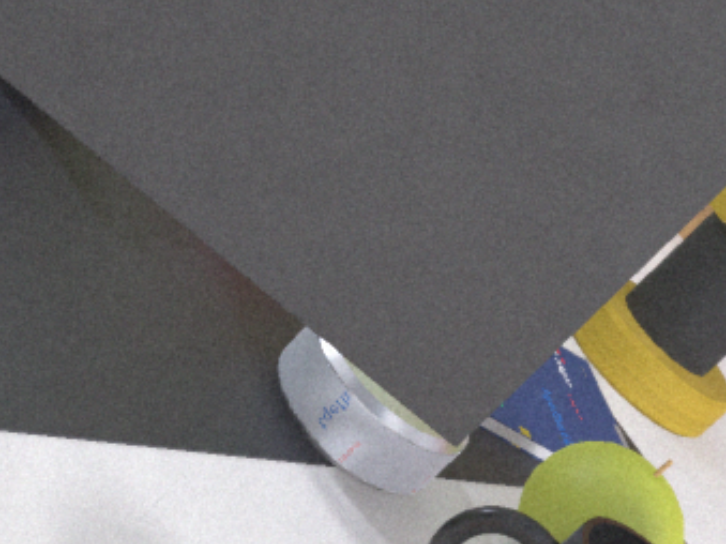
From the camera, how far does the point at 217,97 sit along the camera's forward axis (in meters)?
0.40

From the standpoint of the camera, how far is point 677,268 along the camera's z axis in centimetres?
88.0

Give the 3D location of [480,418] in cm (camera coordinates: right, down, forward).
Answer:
(3.7, 4.6, 42.3)

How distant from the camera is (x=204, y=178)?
15.96 inches

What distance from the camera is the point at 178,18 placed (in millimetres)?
388

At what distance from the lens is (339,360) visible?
54.2 cm

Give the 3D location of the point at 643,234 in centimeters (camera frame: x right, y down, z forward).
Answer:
(8.3, -1.1, 39.4)

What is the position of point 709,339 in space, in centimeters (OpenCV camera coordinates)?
(22.6, 4.4, 87.4)

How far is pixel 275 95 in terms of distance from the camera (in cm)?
39.3

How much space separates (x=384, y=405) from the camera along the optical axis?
53.6 centimetres

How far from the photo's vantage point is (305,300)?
416mm

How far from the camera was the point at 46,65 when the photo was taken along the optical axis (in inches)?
15.70
